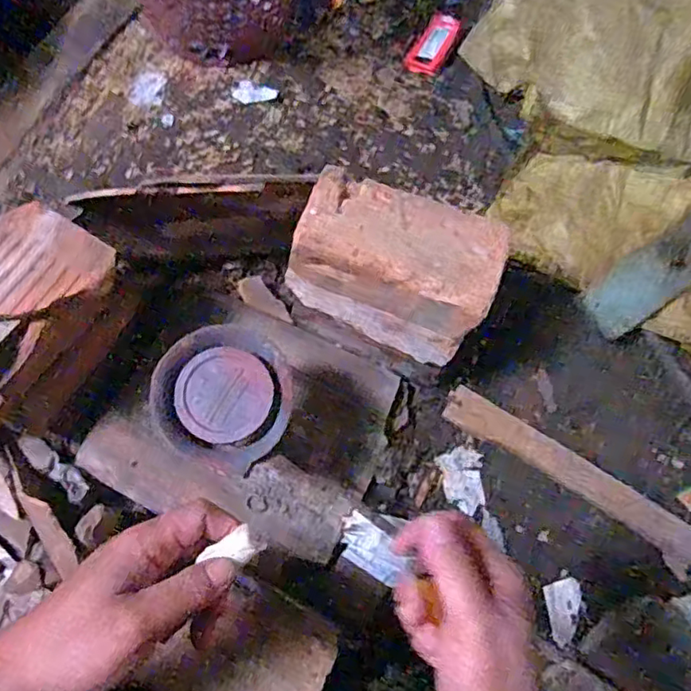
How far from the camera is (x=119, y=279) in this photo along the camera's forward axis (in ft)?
2.186

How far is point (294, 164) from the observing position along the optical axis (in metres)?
0.792

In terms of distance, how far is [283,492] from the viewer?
663mm

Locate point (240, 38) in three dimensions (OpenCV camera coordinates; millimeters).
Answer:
(-146, -414, 792)

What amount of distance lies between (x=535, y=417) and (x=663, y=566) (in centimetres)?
20.8

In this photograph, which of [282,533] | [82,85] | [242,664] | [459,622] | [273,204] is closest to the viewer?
[459,622]

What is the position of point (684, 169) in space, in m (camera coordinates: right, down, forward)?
(0.418, -0.221, 0.808)

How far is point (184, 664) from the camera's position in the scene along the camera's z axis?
43.5 cm

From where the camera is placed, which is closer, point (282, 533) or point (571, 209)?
point (282, 533)

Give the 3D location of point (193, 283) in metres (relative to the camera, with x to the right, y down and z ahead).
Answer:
(-0.193, -0.076, 0.720)

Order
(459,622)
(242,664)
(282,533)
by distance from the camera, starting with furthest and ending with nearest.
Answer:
(282,533) → (242,664) → (459,622)

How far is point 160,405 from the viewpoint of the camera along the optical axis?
20.88 inches

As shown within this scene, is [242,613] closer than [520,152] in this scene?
Yes

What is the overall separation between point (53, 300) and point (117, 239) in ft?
0.503

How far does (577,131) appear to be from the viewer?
2.514 feet

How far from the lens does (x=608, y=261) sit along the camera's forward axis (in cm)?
76.5

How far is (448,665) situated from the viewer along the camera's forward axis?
0.319m

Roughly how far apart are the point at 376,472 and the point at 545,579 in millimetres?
226

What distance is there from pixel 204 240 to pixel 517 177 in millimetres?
404

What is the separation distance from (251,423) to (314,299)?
0.616 ft

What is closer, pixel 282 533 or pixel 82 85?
pixel 282 533

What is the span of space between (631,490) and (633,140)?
0.417m

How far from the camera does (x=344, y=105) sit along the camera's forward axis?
0.845m
